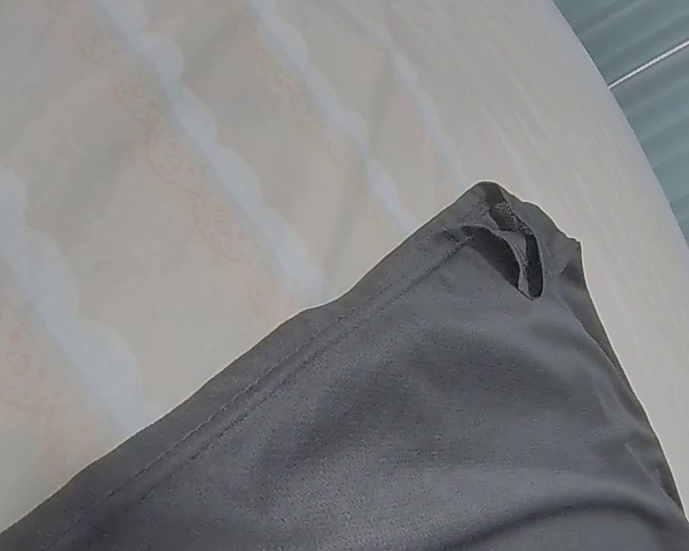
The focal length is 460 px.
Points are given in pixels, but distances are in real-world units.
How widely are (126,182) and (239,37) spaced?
10.0 cm

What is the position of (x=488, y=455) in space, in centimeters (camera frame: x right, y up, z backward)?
(6.1, -7.4, -17.6)

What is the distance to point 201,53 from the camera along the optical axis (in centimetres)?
18.5

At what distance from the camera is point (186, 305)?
0.135 meters

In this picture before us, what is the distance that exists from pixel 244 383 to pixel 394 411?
0.055m

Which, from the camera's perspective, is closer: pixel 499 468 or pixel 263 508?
pixel 263 508

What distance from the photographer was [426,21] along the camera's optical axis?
1.155ft

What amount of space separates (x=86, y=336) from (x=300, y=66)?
160 mm

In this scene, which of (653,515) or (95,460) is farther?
(653,515)

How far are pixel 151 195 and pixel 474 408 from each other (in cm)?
14.7

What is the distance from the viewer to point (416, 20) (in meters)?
0.337

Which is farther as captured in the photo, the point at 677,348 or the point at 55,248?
the point at 677,348

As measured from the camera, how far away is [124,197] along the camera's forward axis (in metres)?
0.138

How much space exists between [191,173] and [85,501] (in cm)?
10.8

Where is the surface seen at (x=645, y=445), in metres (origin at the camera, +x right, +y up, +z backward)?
(0.233, -0.118, -0.288)

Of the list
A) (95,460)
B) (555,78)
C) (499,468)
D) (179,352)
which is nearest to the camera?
(95,460)

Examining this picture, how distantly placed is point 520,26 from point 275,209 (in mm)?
620

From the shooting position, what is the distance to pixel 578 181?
44.1 cm

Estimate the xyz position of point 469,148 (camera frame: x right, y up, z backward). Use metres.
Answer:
(0.076, 0.083, -0.291)

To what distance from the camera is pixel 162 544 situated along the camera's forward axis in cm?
9.3

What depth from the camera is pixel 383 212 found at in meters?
0.208

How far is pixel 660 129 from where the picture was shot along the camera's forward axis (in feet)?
4.160

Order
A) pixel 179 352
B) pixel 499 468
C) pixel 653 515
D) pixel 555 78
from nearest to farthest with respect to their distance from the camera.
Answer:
1. pixel 179 352
2. pixel 499 468
3. pixel 653 515
4. pixel 555 78
